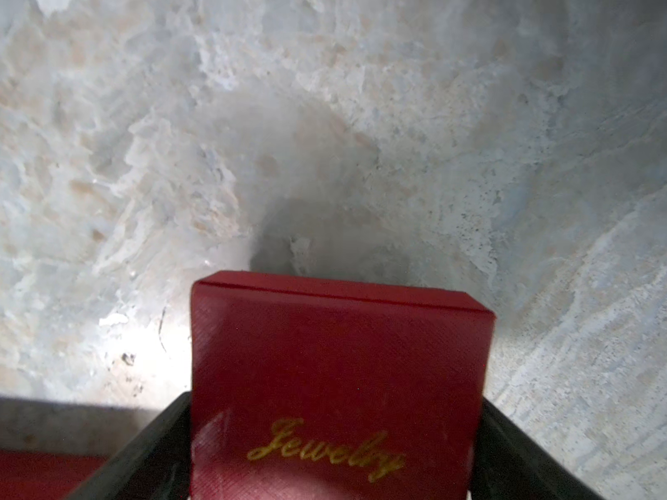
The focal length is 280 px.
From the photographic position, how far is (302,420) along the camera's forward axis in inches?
3.07

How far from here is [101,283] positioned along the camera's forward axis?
0.355 feet

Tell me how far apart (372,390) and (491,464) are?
0.039 meters

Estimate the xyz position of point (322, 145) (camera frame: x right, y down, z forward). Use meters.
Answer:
(-0.004, -0.037, 0.107)

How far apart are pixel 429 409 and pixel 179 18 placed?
141 mm

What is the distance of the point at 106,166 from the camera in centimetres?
10.1

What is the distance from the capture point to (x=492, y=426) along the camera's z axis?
0.080m

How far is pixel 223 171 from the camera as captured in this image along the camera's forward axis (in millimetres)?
105

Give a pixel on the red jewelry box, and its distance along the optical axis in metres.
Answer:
[341, 368], 0.076 metres

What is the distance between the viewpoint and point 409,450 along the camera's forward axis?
0.080 meters

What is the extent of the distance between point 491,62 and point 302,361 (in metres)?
0.121

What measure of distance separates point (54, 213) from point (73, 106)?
0.037m

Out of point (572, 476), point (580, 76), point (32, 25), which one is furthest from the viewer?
point (580, 76)

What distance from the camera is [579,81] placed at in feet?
0.371

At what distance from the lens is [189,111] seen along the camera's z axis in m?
0.100

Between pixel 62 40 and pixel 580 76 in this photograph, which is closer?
pixel 62 40

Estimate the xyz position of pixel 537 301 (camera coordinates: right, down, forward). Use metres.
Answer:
(0.091, 0.021, 0.129)

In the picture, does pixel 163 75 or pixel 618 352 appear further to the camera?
pixel 618 352
